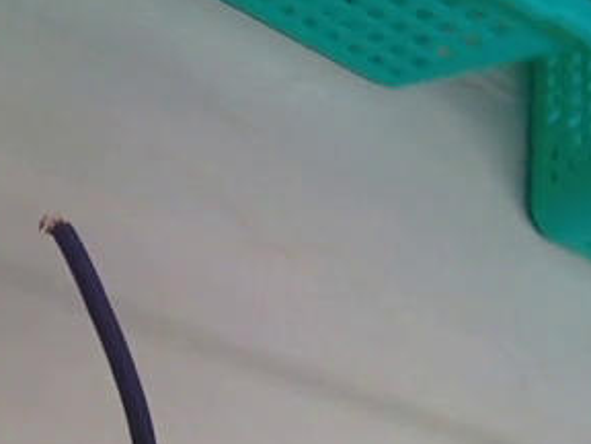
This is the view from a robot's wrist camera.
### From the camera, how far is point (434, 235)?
The camera sees point (434, 235) at a depth of 0.340m.

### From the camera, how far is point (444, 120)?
The camera sees point (444, 120) at a depth of 0.366m.

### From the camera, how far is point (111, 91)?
The camera sees point (111, 91) at a depth of 0.276m.

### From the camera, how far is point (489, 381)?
The camera sees point (489, 381) at a depth of 0.331m.

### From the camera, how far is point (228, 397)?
The camera sees point (228, 397) at a depth of 0.265m.

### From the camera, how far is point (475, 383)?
The camera sees point (475, 383) at a depth of 0.327m.

